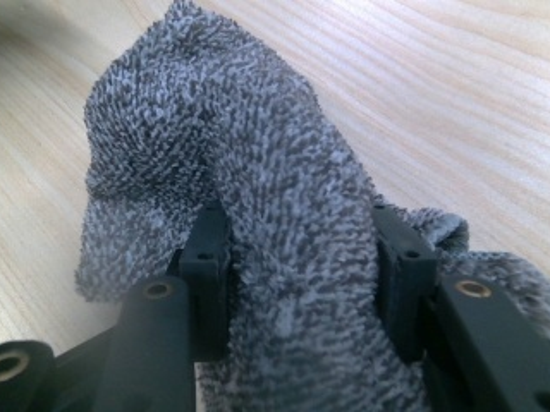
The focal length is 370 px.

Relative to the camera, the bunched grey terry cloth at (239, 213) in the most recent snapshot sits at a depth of 8.2 centimetres.
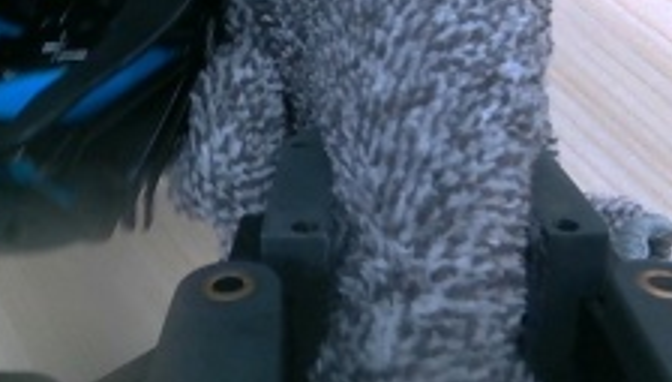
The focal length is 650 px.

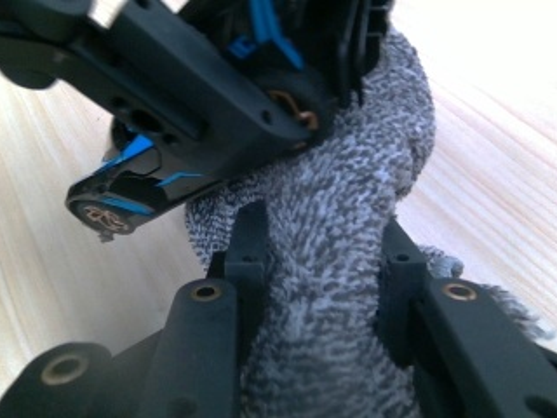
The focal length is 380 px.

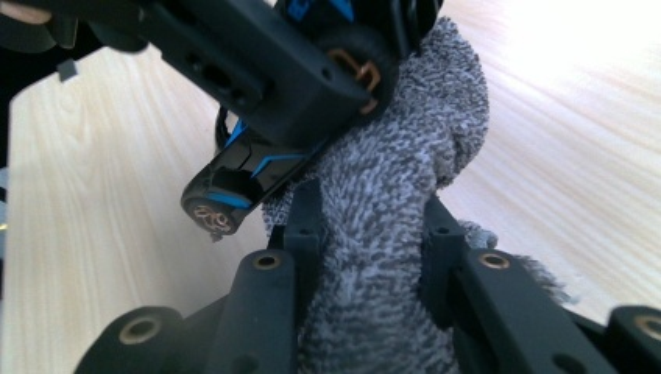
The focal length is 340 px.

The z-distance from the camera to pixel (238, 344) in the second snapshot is 6.2 centimetres.
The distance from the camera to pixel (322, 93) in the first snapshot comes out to 14.2 centimetres.
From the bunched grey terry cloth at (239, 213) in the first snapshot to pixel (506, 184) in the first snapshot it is 9.3 centimetres.
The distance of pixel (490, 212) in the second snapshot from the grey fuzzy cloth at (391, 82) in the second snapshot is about 2.0 centimetres.
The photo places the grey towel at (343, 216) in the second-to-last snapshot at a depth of 7.9 centimetres.
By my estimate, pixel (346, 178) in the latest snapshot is 8.2 centimetres from the camera.
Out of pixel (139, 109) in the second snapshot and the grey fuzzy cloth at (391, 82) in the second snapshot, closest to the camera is the grey fuzzy cloth at (391, 82) in the second snapshot.
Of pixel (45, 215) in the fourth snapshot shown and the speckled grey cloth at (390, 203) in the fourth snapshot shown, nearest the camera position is the speckled grey cloth at (390, 203) in the fourth snapshot shown.
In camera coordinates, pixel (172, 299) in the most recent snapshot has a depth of 19.9 centimetres.
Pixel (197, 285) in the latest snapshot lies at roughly 20.0 centimetres from the camera.
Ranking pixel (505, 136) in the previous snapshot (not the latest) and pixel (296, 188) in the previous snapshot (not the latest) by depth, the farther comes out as pixel (505, 136) in the previous snapshot (not the latest).
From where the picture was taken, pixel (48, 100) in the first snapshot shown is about 14.7 centimetres away.
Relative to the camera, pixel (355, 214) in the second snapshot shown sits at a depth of 8.0 centimetres.
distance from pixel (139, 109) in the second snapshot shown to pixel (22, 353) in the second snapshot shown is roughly 11.0 centimetres
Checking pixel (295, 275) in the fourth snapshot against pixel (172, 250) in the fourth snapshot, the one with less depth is pixel (295, 275) in the fourth snapshot.
